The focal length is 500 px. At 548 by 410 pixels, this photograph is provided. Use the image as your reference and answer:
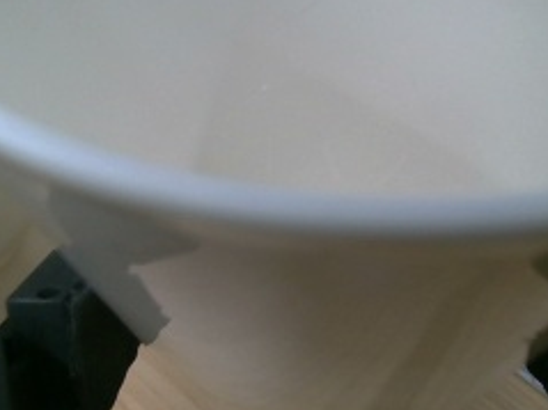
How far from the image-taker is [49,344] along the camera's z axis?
2.69 inches

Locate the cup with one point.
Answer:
[306,124]

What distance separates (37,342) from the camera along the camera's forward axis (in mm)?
68

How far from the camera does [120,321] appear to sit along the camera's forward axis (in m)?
0.082

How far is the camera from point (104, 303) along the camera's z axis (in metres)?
0.077

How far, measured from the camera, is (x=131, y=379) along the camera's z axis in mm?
200

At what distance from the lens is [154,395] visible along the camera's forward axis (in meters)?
0.197
